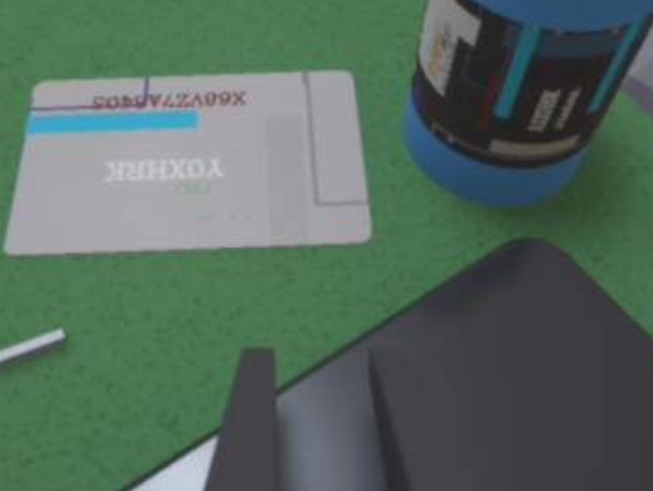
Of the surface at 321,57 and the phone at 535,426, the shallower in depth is the phone at 535,426.
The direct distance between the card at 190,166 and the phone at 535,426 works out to 9.7 centimetres.
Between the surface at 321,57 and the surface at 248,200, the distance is 5.2 centimetres.
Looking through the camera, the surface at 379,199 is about 18.3 centimetres away.
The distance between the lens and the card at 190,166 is 18.4 centimetres.
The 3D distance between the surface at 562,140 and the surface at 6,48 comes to 15.0 centimetres.
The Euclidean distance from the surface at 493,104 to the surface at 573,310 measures 4.5 centimetres.
